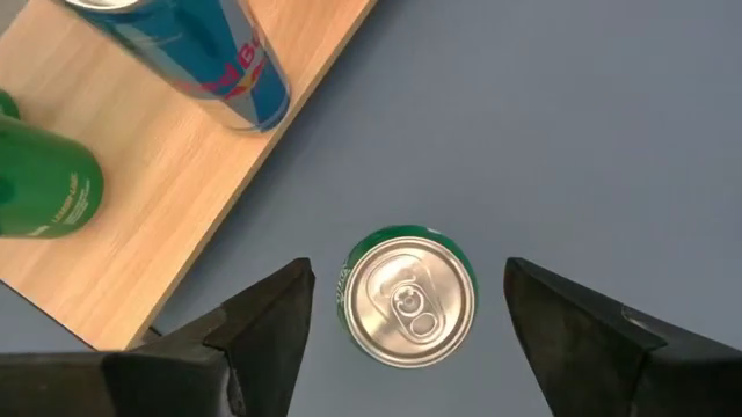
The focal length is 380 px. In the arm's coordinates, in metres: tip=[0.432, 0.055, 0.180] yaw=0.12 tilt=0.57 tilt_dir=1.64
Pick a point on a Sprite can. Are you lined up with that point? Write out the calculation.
Sprite can: pixel (412, 302)
Where the gripper would land: (397, 283)
Offset right in the picture ≈ 0.006 m
Offset up in the picture ≈ -0.008 m
Picture right, in the arm's axes = (cos(yaw), sin(yaw)) = (cos(0.12), sin(0.12)) = (0.993, 0.120)
Picture up, in the arm's axes = (-sin(yaw), cos(yaw)) = (-0.120, 0.993)
Move = offset right · picture right + offset up · picture up = 0.006 · (0.993, 0.120) + (-0.008) · (-0.120, 0.993) = (0.007, -0.007) m
Target = tip + move = (0.432, 0.055) + (0.007, -0.007) = (0.439, 0.048) m
Length of the move = √(0.007² + (-0.007)²) = 0.010 m
Lined up (within 0.02 m)? 0.010 < 0.02, so yes
